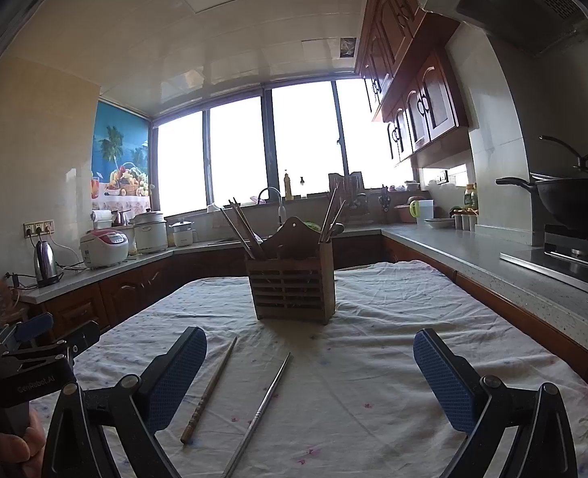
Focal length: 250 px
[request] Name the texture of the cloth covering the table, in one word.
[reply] Wrinkled
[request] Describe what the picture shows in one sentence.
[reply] A gripper's two jaws reach over a cloth-covered table in a kitchen, where two thin sticks lie in front of a wooden holder filled with utensils.
[request] When you look at this picture and think about how far things are from the camera, which would you say is nearer, pixel (479, 163) or pixel (426, 407)?
[reply] pixel (426, 407)
[request] Which object, pixel (403, 342) or the metal chopstick at (257, 417), has more distance to the camera?
[reply] Probably pixel (403, 342).
[request] Is the wooden chopstick at (210, 389) farther from the camera than pixel (119, 276), or is it the other way around?
[reply] It would be pixel (119, 276).
[request] At what distance from the camera does the slatted wooden utensil holder at (293, 288) appear?
[reply] Approximately 39.3 cm.
